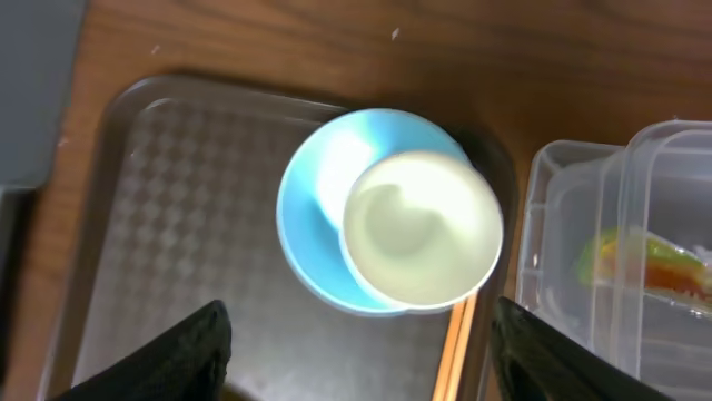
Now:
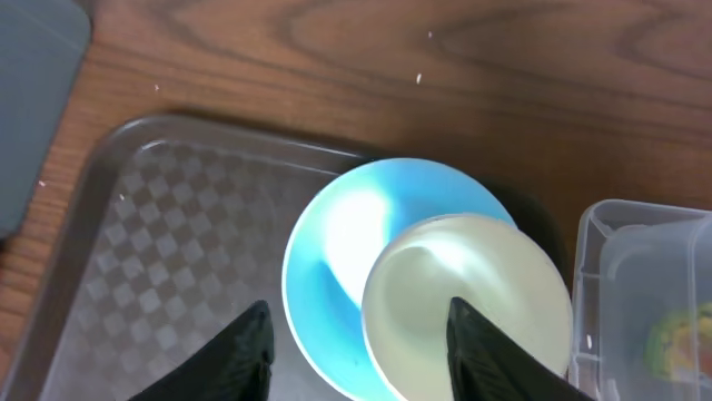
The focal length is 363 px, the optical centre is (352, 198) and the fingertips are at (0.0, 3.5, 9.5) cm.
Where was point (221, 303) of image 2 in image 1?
[228, 239]
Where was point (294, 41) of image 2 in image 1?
[280, 2]
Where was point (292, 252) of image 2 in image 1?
[284, 191]
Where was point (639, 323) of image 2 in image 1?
[574, 243]
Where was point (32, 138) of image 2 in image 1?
[50, 100]
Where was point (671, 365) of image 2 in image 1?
[596, 274]
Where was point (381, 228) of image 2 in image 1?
[359, 170]
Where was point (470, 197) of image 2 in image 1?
[434, 142]
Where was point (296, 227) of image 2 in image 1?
[287, 171]
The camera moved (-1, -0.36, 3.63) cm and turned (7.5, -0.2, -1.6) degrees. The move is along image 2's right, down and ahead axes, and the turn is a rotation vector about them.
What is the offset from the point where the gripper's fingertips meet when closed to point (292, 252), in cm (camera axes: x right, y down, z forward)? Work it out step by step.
Same point in image 1: (284, 191)
Lens distortion: small
Without the rotation = (284, 191) rotated by (-7.5, 0.2, 1.6) degrees = (284, 237)
Shift in y = 237 - 252 = -15 px
Pixels from centre = 237 - 198 = 39 px
Depth = (focal length * move down - pixels from centre * move ahead) / shift = (363 * (-0.36) - 39 * 3.63) / (-15) = (-130.68 - 141.57) / (-15) = -272.25 / (-15) = 18.1 cm
Right of the camera = (x - centre x) * depth / focal length = (292 - 352) * 18.1 / 363 = -3.0 cm
Down from the camera = (y - centre y) * depth / focal length = (252 - 198) * 18.1 / 363 = 2.7 cm
Offset = (right, down, depth) - fingertips = (-3.0, 2.7, 18.1) - (0.0, 3.5, 9.5) = (-3.0, -0.8, 8.6) cm
Between the fingers? no
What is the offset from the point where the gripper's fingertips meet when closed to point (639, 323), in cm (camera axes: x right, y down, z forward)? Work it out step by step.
Same point in image 1: (574, 243)
Lens distortion: small
Without the rotation = (574, 243) rotated by (-7.5, 0.2, 1.6) degrees = (580, 299)
Shift in x = 580 - 639 = -59 px
Pixels from centre = 580 - 352 = 228 px
Depth = (focal length * move right - pixels from centre * move ahead) / shift = (363 * (-1) - 228 * 3.63) / (-59) = (-363 - 827.64) / (-59) = -1190.64 / (-59) = 20.2 cm
Right of the camera ~ 16.2 cm
Down from the camera ~ 7.0 cm
Offset = (right, down, depth) - fingertips = (16.2, 7.0, 20.2) - (0.0, 3.5, 9.5) = (16.2, 3.5, 10.7) cm
Between the fingers? no
